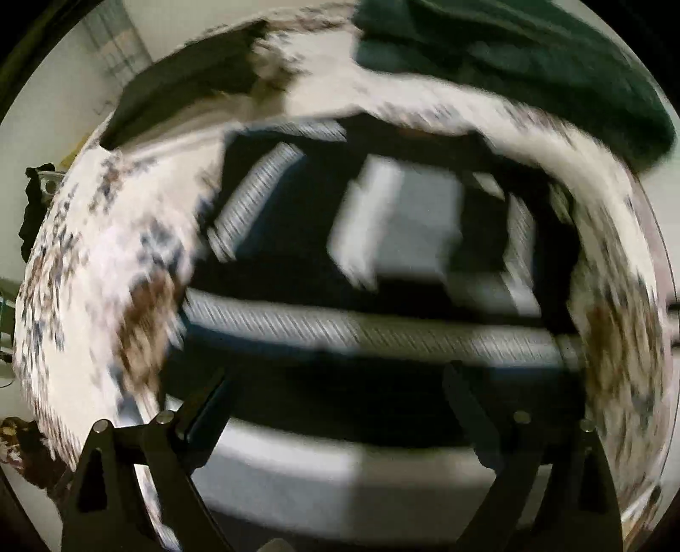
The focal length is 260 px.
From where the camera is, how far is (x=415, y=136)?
34.9 centimetres

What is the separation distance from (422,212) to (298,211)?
0.492 ft

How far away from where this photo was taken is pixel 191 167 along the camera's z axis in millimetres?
335

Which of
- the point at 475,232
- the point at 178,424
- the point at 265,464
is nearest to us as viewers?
the point at 178,424

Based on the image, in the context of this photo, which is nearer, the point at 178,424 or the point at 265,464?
the point at 178,424

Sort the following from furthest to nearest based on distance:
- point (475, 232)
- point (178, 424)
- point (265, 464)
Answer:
point (475, 232)
point (265, 464)
point (178, 424)

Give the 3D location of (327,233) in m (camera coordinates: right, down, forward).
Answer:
(-0.018, -0.060, 0.288)

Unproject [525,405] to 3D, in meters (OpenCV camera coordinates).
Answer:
(0.203, 0.132, 0.213)

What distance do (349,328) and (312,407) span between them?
8.6 centimetres

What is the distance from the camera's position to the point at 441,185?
310mm

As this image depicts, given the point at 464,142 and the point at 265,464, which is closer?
the point at 265,464

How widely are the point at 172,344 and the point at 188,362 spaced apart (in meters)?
0.033

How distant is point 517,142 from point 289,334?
49.2 cm

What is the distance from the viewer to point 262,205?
0.306 metres

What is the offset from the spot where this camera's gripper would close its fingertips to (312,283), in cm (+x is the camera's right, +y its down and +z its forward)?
(-3.2, -3.9, 13.8)

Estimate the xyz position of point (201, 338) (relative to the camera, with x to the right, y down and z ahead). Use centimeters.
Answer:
(-15.6, 5.7, 25.1)

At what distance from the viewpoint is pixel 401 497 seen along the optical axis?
0.184 m

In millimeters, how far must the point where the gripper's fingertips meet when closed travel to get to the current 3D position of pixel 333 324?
122

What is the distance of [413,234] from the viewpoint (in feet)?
0.932

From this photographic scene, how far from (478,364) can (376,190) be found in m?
0.237

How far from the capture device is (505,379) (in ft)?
0.741

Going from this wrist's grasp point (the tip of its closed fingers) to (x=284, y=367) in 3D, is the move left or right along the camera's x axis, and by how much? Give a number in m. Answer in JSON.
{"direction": "left", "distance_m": 0.057}

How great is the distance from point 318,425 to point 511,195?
388mm

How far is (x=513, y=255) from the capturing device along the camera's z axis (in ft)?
0.904

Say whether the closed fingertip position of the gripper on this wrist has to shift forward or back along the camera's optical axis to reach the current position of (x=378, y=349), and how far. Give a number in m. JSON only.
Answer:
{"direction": "forward", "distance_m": 0.112}

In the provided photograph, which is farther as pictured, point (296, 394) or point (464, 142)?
point (464, 142)

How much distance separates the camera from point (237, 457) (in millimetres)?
198
